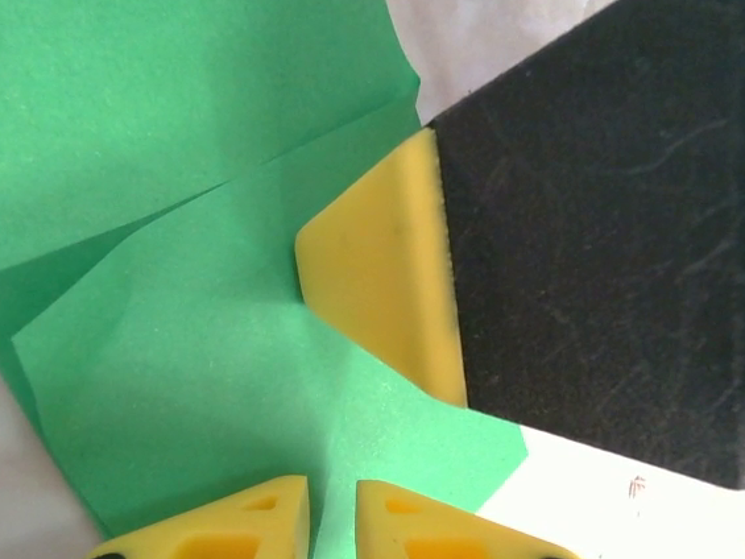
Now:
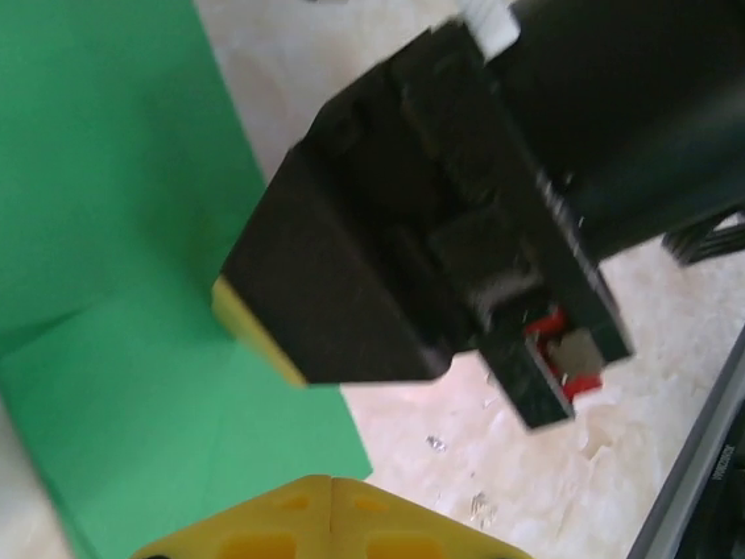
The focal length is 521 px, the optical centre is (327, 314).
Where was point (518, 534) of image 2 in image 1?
[667, 524]
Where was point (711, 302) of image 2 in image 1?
out of view
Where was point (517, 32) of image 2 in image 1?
out of view
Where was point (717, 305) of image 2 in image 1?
out of view
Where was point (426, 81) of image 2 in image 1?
moved
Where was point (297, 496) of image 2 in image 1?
on the gripper
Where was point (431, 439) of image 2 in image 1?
hidden
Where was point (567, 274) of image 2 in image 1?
moved
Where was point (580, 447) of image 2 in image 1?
hidden
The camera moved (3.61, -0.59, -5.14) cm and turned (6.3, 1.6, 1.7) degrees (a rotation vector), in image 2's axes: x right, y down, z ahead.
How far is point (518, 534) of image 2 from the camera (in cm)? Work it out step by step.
Same point in image 1: (667, 524)
Lens distortion: small
With the camera's turn undone = (667, 524) rotated by (-6.3, -1.6, -1.7) degrees = (670, 579)
Parallax in x = 670 − 518 = 152 px
Pixels from centre = 670 − 327 = 343 px
Depth = (focal length × move right − pixels from centre × move ahead) ÷ parallax = (521 × 3.61 − 343 × (-5.14)) ÷ 152 = (1880.81 − (-1763.02)) ÷ 152 = 3643.83 ÷ 152 = 24.0 cm
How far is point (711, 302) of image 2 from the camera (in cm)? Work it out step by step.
Same point in image 1: out of view, so can't triangulate
Estimated depth ≈ 42.5 cm
